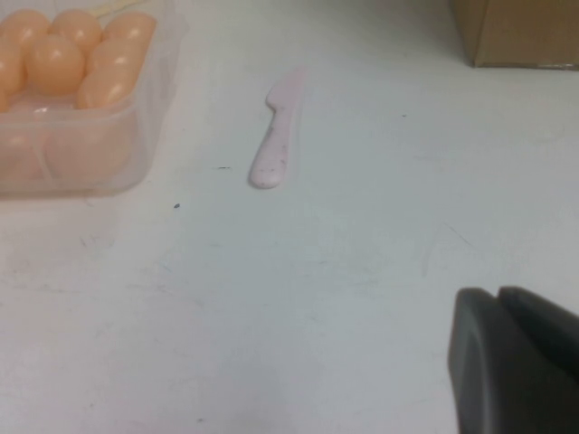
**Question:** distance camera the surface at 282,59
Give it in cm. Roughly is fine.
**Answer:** Maybe 49cm.

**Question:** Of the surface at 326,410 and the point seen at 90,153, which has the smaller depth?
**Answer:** Looks like the surface at 326,410.

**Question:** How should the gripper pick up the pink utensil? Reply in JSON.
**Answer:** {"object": "pink utensil", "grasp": "pinch across the handle", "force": "light", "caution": "it lies flat, so approach from above without pressing hard on the table"}

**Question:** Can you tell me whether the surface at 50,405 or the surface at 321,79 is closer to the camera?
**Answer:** Should be the surface at 50,405.

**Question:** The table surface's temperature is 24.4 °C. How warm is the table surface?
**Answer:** 24.4 °C

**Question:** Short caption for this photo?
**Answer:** Tabletop with a few objects

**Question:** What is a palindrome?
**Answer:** A palindrome is a word or phrase that reads the same forwards and backwards.

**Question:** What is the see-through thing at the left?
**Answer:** A plastic container

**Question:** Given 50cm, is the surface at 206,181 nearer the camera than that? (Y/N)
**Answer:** Y.

